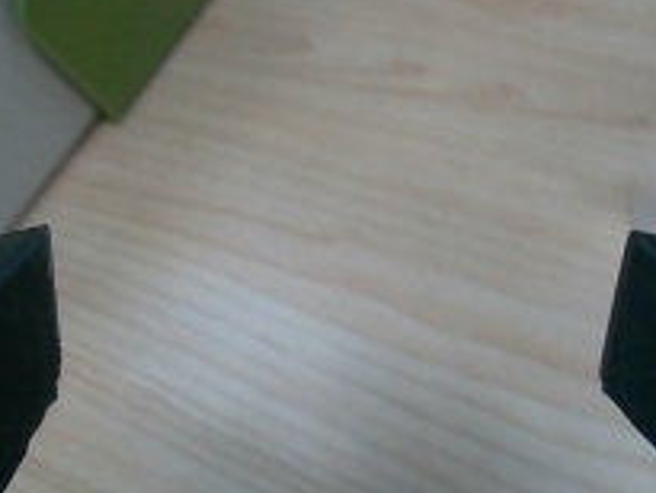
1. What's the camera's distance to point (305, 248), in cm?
22.9cm or so.
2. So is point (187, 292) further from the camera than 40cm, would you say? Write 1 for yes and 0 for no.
0
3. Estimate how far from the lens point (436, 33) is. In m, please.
Somewhere near 0.299m.
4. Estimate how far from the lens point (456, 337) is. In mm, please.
210mm or so.
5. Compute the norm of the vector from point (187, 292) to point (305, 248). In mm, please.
Straight line: 41mm.
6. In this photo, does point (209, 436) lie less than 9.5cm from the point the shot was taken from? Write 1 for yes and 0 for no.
0
